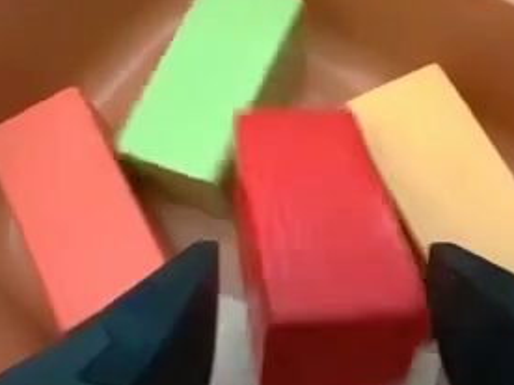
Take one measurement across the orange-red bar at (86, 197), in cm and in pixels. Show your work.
Real size ≈ 2.8 cm
Edge pixels: (23, 232), (125, 177)
Size in pixels = √((125 − 23)² + (232 − 177)²) = 116 px
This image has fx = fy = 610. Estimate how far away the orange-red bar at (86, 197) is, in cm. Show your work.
Distance = focal length × real size / size in pixels = 610 × 2.8 / 116 = 14.7 cm
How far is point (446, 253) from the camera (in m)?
0.098
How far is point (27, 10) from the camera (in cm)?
16.0
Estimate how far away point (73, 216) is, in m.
0.147
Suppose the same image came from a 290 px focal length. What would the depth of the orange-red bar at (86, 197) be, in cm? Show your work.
Distance = focal length × real size / size in pixels = 290 × 2.8 / 116 = 7.0 cm
